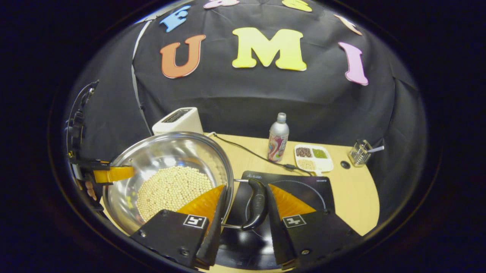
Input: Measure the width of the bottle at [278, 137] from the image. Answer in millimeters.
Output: It's about 65 millimeters across.
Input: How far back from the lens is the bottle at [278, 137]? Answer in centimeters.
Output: Around 37.7 centimeters.
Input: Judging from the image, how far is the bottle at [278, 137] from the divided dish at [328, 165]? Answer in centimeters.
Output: It comes to 25.1 centimeters.
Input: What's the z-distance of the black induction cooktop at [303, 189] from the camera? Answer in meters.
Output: The camera is 0.281 meters from the black induction cooktop at [303, 189].
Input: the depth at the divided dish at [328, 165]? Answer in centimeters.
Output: 38.2 centimeters from the camera.
